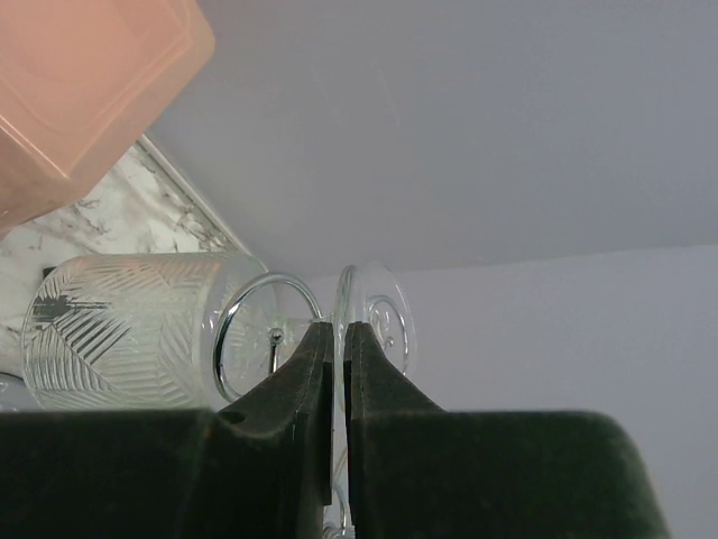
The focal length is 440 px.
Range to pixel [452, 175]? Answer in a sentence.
Pixel [452, 175] sits about 495mm away.

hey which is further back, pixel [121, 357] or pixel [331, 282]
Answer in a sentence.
The farther one is pixel [331, 282].

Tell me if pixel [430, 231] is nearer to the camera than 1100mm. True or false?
true

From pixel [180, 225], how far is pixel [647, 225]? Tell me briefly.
Around 564mm.

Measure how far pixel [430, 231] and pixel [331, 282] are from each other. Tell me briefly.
202mm or so.

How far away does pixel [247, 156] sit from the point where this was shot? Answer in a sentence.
The camera is 525mm from pixel [247, 156].

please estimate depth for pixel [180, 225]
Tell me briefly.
561mm, roughly.

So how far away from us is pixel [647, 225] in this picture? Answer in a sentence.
That's 500mm.

